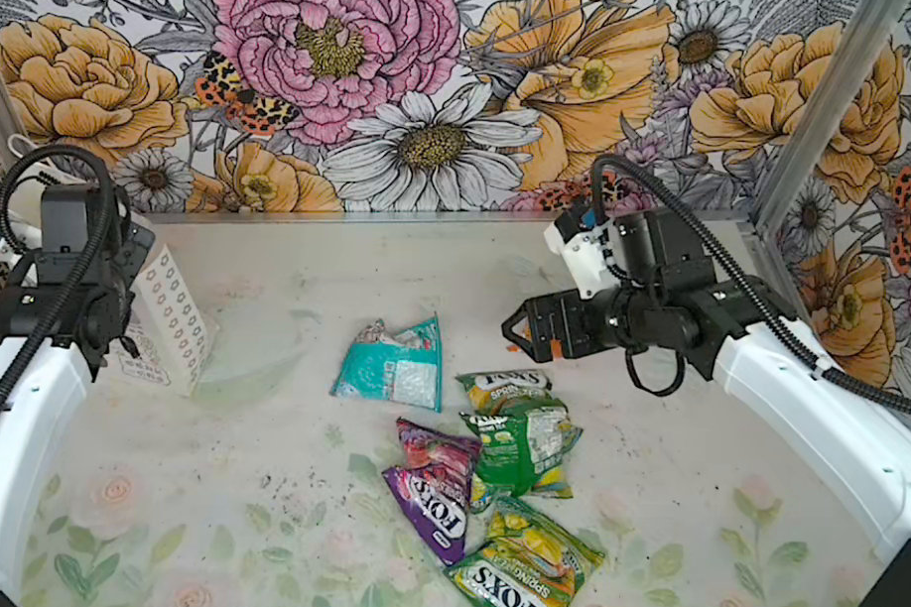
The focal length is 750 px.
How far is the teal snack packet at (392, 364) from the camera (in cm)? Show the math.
Physical size: about 14.4 cm
Edge pixels: (338, 364), (445, 364)
Apparent size = 445 - 338 = 107 px
Depth = focal length * physical size / apparent size = 750 * 14.4 / 107 = 100.9 cm
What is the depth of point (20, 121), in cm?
112.8
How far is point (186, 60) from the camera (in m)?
1.054
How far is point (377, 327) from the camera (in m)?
1.032
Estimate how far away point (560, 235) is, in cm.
76.9
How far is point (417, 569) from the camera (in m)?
0.875
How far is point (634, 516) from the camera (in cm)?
92.1
